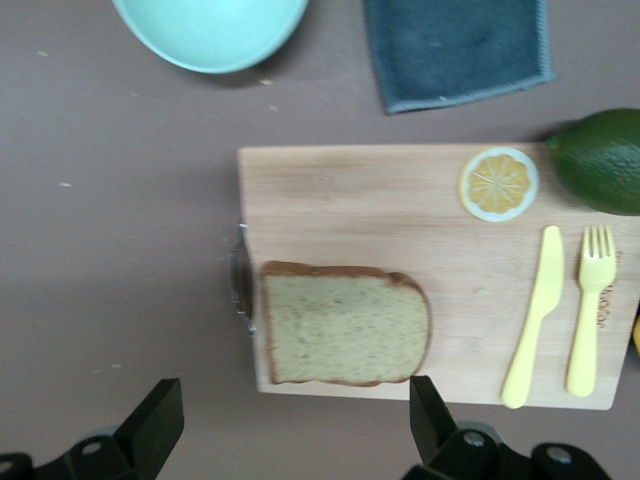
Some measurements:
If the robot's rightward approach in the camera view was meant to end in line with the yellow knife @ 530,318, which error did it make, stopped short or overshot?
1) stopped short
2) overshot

1) stopped short

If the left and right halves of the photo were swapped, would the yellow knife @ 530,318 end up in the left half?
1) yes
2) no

1) yes

